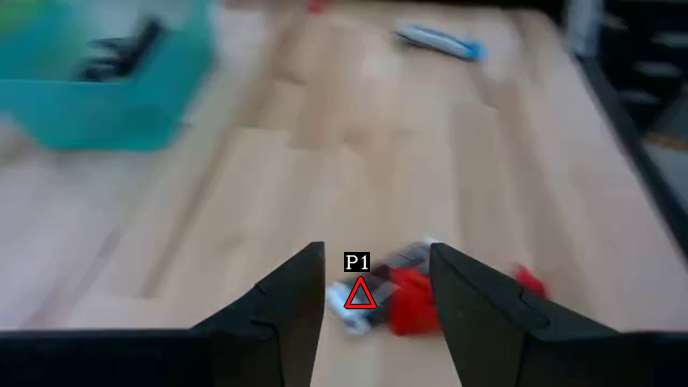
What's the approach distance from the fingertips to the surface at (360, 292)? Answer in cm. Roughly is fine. about 7 cm
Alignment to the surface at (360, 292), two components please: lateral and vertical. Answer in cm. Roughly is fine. 0 cm left, 6 cm down
